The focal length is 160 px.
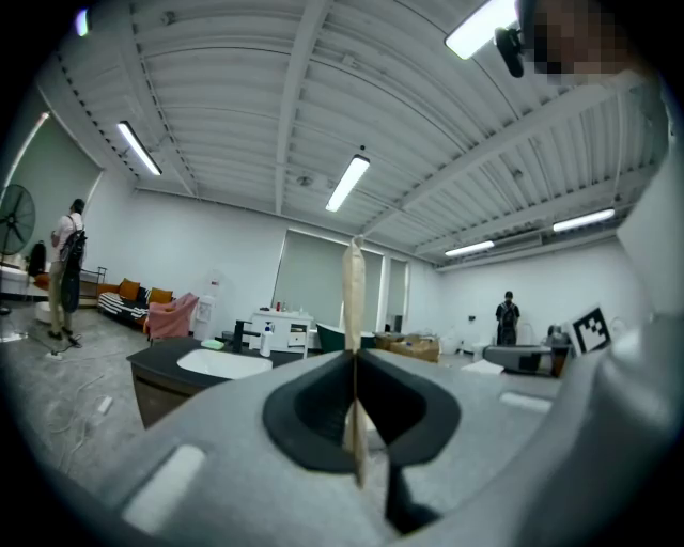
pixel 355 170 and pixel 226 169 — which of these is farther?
pixel 226 169

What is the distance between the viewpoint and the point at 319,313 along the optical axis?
3.377 m

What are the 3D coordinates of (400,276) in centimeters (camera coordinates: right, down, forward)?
(145.4, 13.4, 442.9)

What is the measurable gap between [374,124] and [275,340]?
10.564ft

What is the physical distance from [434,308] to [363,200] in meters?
3.973

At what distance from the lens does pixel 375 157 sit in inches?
68.16

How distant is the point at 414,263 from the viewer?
4571 mm

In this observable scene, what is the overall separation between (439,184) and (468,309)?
3775 mm

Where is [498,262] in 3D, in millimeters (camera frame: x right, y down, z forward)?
(3923, -240, 3329)

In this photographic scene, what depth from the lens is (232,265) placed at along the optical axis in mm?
2720

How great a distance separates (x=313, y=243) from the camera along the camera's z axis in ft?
11.655

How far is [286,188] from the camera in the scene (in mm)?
2492

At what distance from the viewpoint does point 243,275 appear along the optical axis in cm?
279.1

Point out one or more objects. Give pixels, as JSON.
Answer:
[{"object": "box", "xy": [353, 306]}]

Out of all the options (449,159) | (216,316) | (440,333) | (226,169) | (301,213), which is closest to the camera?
(449,159)

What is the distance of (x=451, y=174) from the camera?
154.1 cm

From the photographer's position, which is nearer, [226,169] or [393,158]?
[393,158]

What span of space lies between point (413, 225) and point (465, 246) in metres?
1.373
